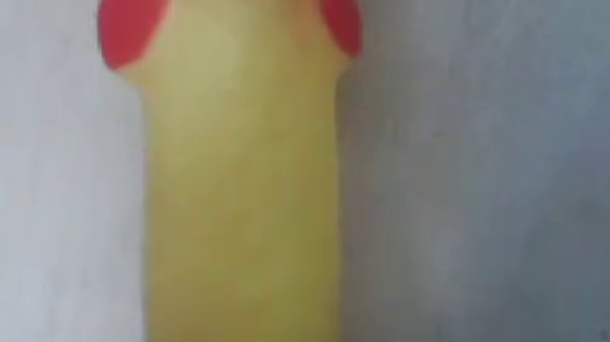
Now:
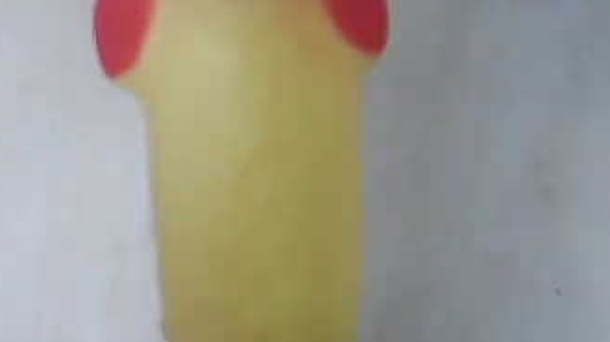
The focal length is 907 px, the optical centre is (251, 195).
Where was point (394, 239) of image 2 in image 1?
[378, 254]
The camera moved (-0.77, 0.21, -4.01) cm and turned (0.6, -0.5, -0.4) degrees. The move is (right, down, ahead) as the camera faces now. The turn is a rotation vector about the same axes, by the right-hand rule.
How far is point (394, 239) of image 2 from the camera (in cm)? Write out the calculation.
In image 1: (378, 254)
Lens distortion: small
With the camera's turn undone = (378, 254) rotated by (-0.6, 0.5, 0.4) degrees = (386, 265)
Disparity in y = 265 - 239 = 26 px
Pixels from centre = 265 - 195 = 70 px
Depth = (focal length * move down - pixels from centre * move ahead) / disparity = (907 * 0.21 - 70 * (-4.01)) / 26 = (190.47 - (-280.7)) / 26 = 471.17 / 26 = 18.1 cm
